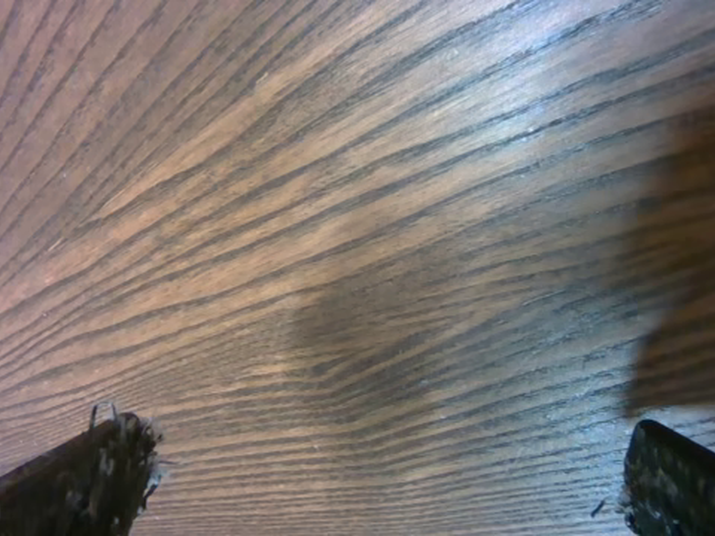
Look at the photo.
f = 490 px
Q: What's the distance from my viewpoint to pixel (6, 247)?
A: 19.9 cm
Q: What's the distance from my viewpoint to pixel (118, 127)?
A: 14.8 cm
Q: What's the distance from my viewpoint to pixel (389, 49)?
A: 10.2 cm
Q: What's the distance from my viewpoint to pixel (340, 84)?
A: 10.9 cm
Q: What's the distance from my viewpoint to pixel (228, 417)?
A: 17.0 cm
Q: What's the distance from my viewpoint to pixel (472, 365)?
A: 11.7 cm
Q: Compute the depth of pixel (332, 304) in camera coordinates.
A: 13.1 cm
